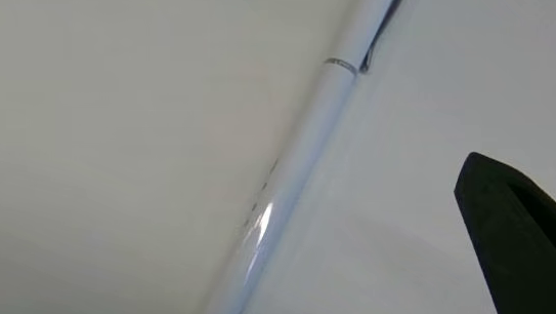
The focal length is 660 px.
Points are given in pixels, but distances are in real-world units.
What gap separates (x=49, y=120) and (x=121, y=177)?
0.031 metres

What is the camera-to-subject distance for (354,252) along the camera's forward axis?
0.195 meters

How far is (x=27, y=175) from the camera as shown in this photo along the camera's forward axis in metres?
0.197

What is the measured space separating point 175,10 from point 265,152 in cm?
5.6

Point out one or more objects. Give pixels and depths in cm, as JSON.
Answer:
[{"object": "pen", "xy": [291, 178], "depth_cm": 20.0}]

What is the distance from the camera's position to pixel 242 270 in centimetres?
19.1

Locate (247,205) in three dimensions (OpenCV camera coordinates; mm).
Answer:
(-10, 14, 198)

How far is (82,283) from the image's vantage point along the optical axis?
18.8 cm

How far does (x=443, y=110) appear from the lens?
0.209 metres

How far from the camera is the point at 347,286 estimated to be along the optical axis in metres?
0.192

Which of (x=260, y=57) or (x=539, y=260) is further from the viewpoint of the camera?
(x=260, y=57)

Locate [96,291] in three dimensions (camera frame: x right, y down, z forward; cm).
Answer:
(-5.3, 4.0, 18.8)

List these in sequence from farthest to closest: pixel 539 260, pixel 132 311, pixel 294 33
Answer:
1. pixel 294 33
2. pixel 132 311
3. pixel 539 260

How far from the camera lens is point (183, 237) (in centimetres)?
19.4

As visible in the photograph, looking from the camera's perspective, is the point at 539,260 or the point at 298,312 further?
the point at 298,312

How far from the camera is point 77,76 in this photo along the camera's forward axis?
0.681 ft

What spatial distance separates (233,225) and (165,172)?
2.6 centimetres

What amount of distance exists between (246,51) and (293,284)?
0.074 m
